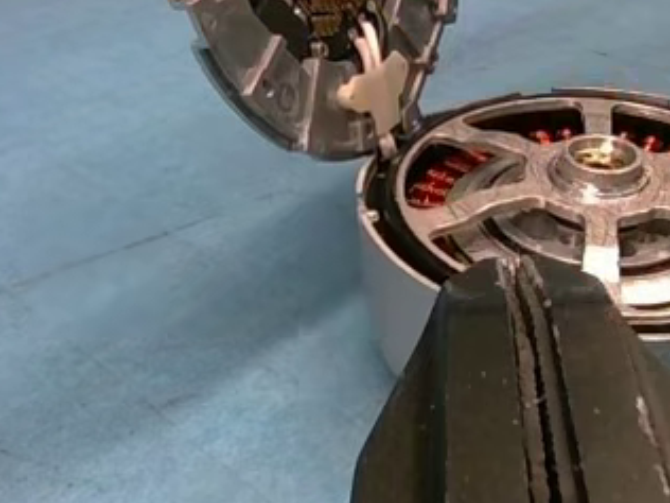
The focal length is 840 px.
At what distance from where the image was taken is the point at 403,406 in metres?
0.077

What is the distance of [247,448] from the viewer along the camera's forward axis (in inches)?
6.05

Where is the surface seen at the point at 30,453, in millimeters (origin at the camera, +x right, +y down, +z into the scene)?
(-52, 35, 156)

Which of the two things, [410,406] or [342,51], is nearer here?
[410,406]

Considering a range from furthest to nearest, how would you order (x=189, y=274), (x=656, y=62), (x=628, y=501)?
(x=656, y=62) → (x=189, y=274) → (x=628, y=501)

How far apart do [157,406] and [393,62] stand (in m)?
0.080

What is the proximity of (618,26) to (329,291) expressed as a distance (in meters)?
0.200

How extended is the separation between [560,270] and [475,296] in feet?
0.036

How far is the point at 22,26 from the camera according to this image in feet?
1.137

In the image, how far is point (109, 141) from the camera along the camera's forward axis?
0.257 m

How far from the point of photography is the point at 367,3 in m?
0.173

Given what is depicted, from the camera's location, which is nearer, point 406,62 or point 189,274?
point 406,62

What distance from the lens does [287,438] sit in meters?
0.155

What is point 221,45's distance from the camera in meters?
0.137

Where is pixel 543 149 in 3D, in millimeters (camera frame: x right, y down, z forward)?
(43, -21, 169)

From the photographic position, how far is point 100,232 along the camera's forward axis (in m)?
0.214

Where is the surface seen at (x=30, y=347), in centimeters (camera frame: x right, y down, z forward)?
(-6.1, 1.9, 18.0)

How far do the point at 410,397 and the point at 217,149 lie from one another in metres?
0.181

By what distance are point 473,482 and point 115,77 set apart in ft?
0.857

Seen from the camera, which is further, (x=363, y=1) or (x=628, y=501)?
(x=363, y=1)

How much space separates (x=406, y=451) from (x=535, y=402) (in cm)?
1.2

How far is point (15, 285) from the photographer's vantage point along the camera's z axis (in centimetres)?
19.8

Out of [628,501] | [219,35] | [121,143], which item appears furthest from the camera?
[121,143]
